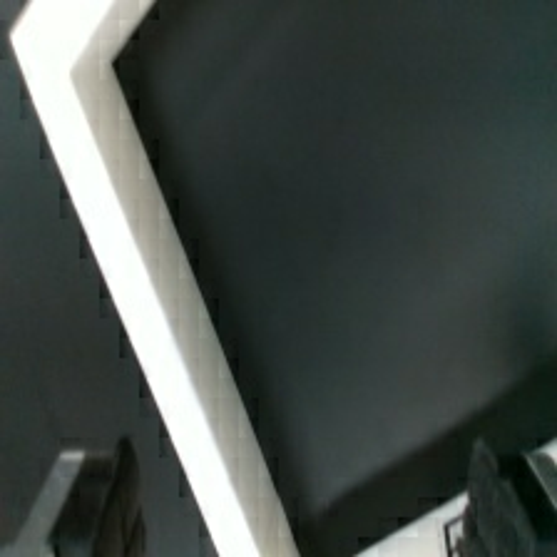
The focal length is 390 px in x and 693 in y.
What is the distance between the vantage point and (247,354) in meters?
0.204

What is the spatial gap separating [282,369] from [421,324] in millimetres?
69

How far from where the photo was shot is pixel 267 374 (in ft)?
0.670

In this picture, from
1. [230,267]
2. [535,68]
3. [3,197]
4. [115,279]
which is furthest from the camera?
[3,197]

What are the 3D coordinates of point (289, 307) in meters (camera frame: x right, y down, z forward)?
(0.004, 0.009, 0.194)

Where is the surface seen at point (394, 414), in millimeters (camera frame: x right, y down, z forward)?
(55, 39, 193)

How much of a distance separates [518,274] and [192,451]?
15.2 cm

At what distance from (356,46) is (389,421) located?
0.102 m

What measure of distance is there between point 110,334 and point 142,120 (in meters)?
0.074

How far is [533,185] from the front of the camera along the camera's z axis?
0.161 metres

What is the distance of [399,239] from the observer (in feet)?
0.579

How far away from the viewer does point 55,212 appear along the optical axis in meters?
0.213

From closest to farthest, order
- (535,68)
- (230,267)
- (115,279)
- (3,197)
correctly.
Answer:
(535,68), (115,279), (230,267), (3,197)

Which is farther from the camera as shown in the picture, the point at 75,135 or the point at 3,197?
the point at 3,197

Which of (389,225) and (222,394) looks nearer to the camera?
(389,225)

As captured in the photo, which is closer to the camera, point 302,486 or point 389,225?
point 389,225

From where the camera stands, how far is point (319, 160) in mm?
177

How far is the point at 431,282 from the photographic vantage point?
0.177 m

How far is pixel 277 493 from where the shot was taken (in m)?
0.218

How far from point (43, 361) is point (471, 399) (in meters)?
0.236

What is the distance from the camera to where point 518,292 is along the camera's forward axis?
170 millimetres

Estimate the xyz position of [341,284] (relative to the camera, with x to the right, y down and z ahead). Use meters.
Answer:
(0.028, 0.003, 0.186)

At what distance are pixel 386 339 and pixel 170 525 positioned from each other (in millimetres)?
146
